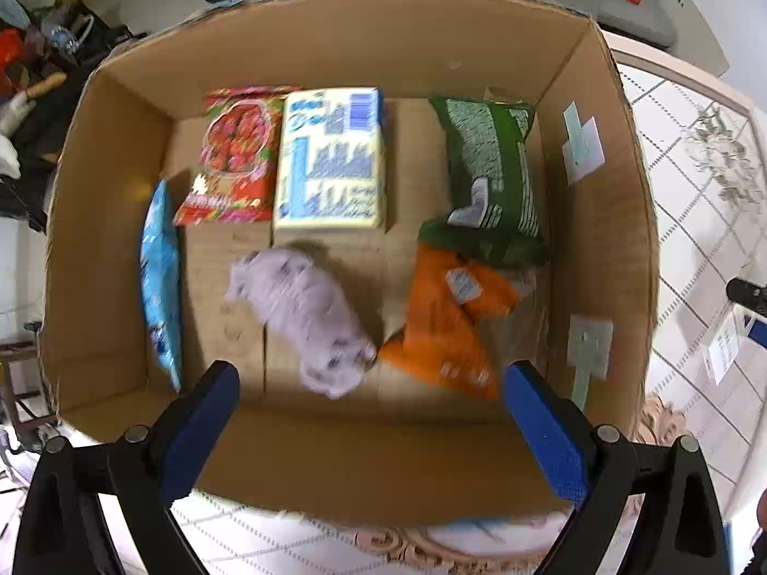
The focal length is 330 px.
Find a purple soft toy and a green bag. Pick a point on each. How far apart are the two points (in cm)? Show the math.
Purple soft toy: at (307, 315), depth ≈ 18.2 cm
Green bag: at (492, 180), depth ≈ 16.5 cm
Difference across the image ≈ 12.4 cm
Depth difference = 18.2 − 16.5 = 1.7 cm
Straight-line distance = √(difference across the image² + depth difference²) = √(12.4² + 1.7²) = 12.5 cm
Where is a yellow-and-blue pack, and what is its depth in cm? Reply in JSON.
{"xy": [331, 163], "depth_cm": 18.4}
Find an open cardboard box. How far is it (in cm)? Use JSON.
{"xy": [367, 43], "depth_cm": 16.4}
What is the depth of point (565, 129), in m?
0.17
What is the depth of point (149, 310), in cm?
20.4
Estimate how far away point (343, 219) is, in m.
0.18
